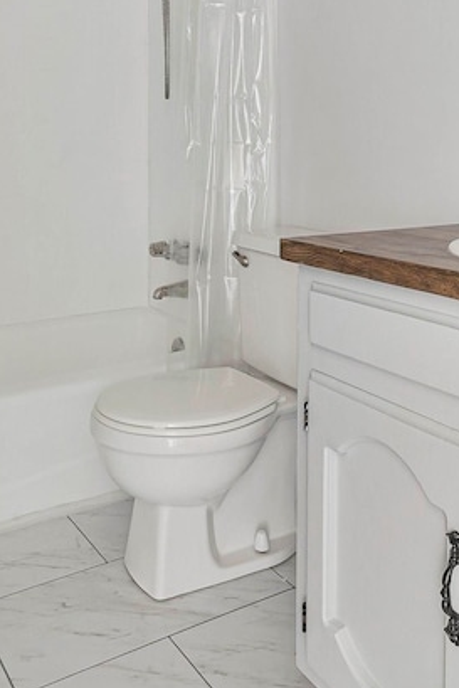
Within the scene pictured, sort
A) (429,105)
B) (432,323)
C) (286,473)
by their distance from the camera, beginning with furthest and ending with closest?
(286,473)
(429,105)
(432,323)

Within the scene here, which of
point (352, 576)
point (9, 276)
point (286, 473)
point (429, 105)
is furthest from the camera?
point (9, 276)

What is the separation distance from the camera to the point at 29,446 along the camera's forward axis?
236 cm

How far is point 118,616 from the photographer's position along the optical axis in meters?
1.95

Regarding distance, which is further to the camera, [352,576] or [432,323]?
[352,576]

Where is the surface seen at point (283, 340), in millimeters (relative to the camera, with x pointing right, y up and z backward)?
(134, 14, -2100)

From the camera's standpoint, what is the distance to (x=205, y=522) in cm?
206

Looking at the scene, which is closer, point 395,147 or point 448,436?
point 448,436

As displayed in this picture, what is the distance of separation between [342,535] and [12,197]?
1.91 meters

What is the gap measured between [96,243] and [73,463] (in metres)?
0.94

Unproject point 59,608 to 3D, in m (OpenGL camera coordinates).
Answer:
(-0.37, -0.57, -2.00)

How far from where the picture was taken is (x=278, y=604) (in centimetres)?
199

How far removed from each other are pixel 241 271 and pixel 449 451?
1179 mm

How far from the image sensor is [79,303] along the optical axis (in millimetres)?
3086

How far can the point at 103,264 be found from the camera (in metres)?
3.12

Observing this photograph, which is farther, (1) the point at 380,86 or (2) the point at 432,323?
(1) the point at 380,86

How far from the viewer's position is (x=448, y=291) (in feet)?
3.45

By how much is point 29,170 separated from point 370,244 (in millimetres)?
1886

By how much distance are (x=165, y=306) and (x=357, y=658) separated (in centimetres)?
179

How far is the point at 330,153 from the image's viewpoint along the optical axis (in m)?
2.10

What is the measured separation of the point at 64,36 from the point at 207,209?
105cm

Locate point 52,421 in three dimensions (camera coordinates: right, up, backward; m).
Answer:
(-0.47, -0.20, -2.38)

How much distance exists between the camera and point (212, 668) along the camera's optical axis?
1761mm
